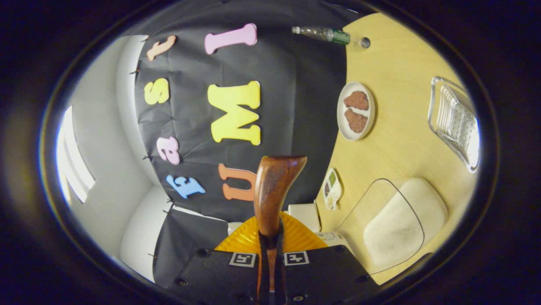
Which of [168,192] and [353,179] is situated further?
[168,192]

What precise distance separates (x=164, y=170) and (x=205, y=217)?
0.57 m

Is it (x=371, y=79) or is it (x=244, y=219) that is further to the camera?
(x=244, y=219)

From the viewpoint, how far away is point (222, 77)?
57.1 cm

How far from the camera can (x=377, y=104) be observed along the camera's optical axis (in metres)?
0.28

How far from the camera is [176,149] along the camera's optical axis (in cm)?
80.5

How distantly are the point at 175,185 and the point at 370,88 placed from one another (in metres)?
1.37

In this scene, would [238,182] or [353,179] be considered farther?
[238,182]

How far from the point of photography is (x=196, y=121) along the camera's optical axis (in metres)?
0.71

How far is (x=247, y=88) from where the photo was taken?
59.4 centimetres

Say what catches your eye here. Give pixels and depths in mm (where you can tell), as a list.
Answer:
- clear plastic bottle [322,33]
- wooden spoon [272,192]: 80 mm

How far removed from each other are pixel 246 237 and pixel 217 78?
73.4cm

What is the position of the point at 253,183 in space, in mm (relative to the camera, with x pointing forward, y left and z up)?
(835, 103, -212)

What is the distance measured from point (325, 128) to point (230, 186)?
68.9 centimetres

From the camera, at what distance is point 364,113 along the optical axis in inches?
13.54

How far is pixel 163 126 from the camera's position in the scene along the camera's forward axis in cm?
73.6

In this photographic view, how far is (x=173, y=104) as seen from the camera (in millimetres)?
663

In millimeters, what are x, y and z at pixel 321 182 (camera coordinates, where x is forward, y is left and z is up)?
(751, -292, -189)
